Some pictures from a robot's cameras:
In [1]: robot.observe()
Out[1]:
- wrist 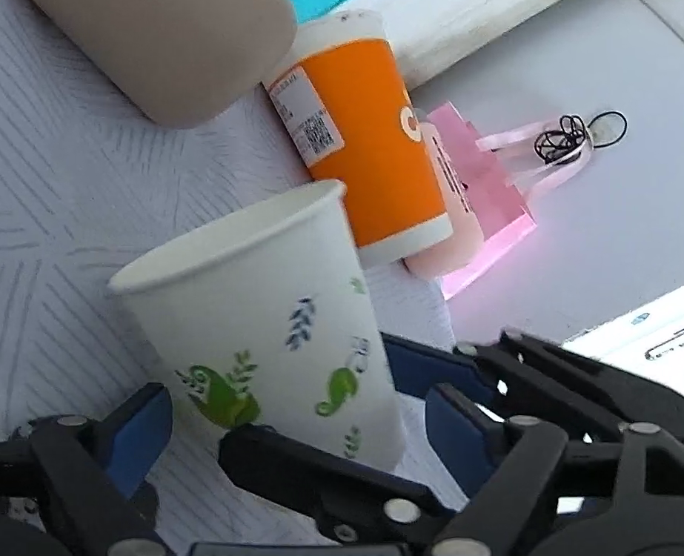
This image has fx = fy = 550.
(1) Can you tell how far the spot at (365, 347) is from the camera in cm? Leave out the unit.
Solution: 13.8
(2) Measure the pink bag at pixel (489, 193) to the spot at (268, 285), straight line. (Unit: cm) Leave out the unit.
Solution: 80.8
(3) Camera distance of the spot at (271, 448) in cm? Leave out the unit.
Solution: 11.3
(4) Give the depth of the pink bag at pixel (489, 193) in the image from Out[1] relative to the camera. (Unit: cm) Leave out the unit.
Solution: 86.9
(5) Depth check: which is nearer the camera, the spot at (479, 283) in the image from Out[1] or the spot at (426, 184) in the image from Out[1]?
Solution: spot at (426, 184) in the image from Out[1]
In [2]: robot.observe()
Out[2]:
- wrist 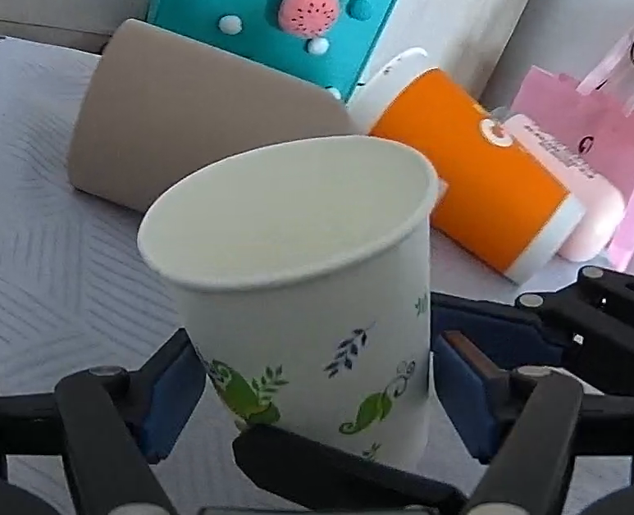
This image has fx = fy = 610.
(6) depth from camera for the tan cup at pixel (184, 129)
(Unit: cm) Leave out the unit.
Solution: 21.6
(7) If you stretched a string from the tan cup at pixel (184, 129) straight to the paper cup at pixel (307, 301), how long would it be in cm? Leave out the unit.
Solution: 13.3
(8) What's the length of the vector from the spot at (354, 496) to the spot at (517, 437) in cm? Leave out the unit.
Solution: 3.8
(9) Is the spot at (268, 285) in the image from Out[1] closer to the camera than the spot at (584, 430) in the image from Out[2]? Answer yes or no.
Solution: no
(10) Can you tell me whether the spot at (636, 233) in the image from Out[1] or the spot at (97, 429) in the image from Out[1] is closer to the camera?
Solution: spot at (97, 429) in the image from Out[1]
